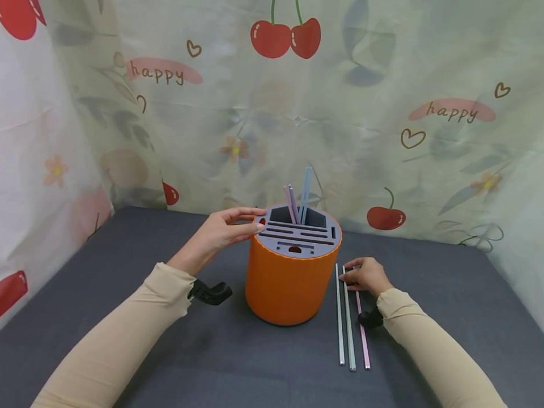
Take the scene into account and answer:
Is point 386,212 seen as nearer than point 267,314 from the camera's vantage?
No

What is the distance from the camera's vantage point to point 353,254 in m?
0.728

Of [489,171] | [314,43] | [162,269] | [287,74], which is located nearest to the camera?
[162,269]

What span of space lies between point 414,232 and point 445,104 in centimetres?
38.0

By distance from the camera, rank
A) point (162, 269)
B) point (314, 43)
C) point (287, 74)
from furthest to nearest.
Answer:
point (287, 74)
point (314, 43)
point (162, 269)

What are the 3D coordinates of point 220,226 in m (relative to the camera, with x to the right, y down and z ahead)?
(-0.078, 0.038, 0.430)

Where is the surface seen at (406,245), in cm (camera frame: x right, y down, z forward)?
(37.5, 12.7, 76.7)

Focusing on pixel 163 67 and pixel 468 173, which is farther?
pixel 468 173

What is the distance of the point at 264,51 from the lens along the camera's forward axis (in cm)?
54.6

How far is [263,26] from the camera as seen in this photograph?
0.525 meters

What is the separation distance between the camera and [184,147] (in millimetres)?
668

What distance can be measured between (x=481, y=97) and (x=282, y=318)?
60.8 cm

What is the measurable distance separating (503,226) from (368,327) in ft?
1.645

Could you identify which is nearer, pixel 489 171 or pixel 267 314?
pixel 267 314

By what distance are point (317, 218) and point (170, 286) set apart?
26.6cm

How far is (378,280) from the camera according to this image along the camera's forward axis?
0.519 meters

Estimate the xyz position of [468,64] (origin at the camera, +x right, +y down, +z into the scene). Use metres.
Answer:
(0.366, -0.287, 0.506)

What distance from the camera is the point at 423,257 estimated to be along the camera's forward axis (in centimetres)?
72.7

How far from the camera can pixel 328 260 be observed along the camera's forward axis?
43.0 centimetres

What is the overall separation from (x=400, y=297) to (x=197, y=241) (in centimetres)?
34.3

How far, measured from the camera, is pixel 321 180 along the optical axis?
28.10 inches

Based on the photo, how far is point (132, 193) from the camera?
0.822 meters

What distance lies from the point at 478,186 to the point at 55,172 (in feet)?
2.969
